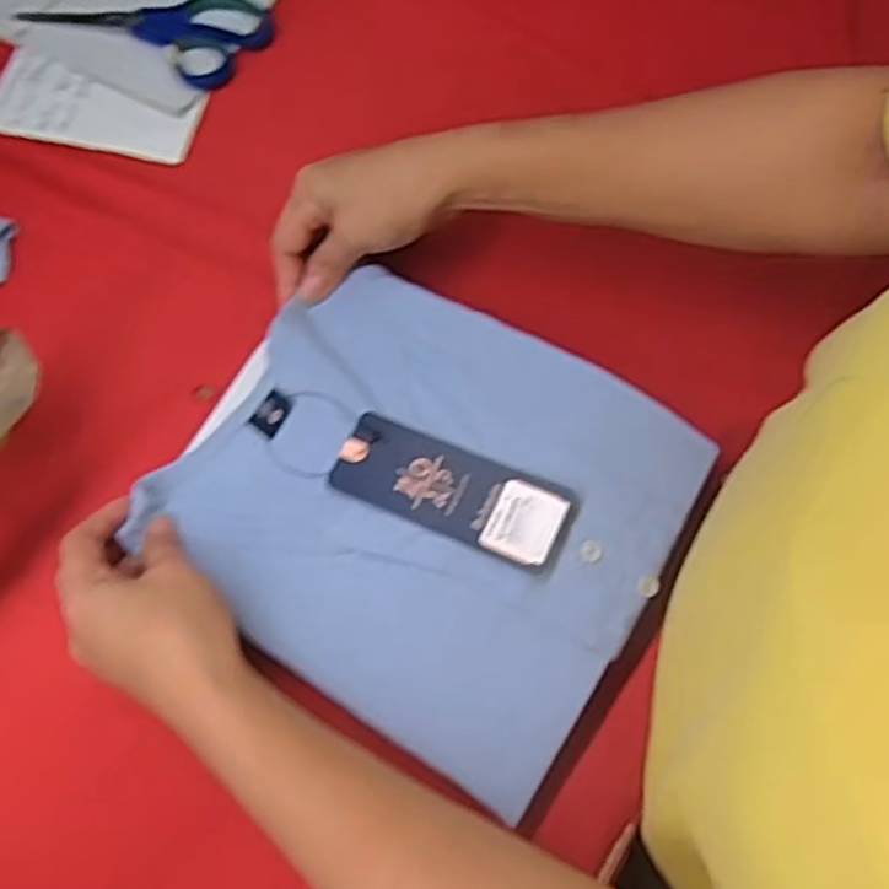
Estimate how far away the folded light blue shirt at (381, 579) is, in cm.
44.2
